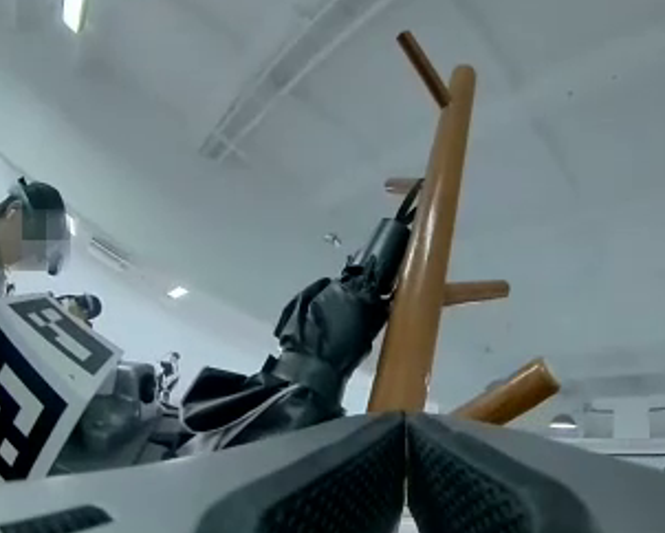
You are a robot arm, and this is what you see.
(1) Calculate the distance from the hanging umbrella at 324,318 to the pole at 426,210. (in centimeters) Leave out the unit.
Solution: 9.7
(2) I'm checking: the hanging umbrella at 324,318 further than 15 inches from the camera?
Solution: No
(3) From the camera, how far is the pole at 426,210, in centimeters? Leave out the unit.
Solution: 21.0
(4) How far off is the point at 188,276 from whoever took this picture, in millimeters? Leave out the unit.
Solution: 3689
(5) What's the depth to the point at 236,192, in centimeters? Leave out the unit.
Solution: 380.7
